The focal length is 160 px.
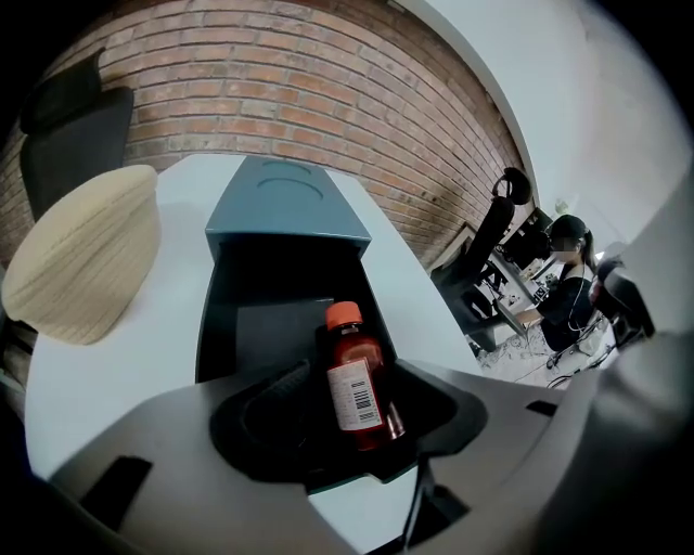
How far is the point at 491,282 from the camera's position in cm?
144.1

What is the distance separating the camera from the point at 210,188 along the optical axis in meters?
0.252

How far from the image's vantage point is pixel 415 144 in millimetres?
582

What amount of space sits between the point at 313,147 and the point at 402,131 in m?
0.377

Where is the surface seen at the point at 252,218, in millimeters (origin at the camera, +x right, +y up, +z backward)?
(-85, 54, -126)

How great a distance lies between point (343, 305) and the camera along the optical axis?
13.5 centimetres

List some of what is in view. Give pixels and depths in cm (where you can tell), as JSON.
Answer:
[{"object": "teal box", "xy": [285, 211], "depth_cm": 14.9}, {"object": "person", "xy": [563, 292]}, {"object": "small red-brown bottle", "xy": [352, 379], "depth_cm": 9.1}]

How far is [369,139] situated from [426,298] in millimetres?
646

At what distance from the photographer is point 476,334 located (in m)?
0.791

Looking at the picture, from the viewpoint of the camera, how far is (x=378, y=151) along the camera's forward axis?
22.69 inches

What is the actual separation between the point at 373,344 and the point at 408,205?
0.932m

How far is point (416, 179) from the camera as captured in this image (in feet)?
2.406

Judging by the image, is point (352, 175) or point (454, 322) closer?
point (454, 322)

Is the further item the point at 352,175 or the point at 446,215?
the point at 446,215

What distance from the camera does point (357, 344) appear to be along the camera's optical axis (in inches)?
4.49

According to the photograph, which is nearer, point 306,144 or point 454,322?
point 454,322

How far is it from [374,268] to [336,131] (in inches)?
22.43

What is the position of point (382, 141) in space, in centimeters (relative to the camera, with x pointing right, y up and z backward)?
(13.3, 56.5, -54.4)
